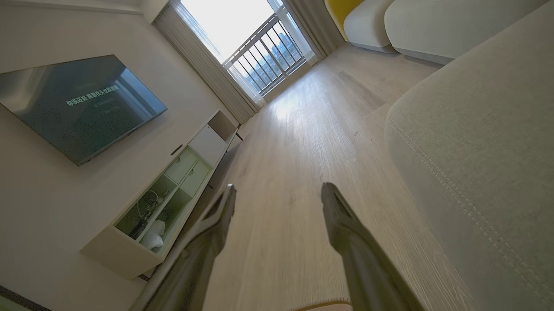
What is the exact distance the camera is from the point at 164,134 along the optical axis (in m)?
2.205

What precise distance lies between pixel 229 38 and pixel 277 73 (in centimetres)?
91.5

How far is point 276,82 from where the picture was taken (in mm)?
3598

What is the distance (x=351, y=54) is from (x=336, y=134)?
60.01 inches

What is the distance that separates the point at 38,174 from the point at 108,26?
1.977m

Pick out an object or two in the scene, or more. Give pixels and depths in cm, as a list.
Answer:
- wall-mounted television [78, 103]: 154.5 cm

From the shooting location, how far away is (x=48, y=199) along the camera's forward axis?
119.4cm

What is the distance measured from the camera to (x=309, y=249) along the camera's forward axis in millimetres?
786

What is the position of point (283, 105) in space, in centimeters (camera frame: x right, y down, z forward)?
(9.6, -63.6, 275.0)

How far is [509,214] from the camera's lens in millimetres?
180

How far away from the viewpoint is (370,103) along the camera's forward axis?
1279 millimetres

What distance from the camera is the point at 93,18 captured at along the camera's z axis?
2216 mm

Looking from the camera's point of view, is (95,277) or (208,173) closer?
(95,277)

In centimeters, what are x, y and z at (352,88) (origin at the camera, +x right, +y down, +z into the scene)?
(57.6, -50.5, 162.5)

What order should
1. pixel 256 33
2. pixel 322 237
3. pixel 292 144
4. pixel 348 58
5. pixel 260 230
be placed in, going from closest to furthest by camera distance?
1. pixel 322 237
2. pixel 260 230
3. pixel 292 144
4. pixel 348 58
5. pixel 256 33

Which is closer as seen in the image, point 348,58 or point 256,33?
point 348,58

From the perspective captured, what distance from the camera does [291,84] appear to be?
3.442 meters

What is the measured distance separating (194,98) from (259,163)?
1.796 metres
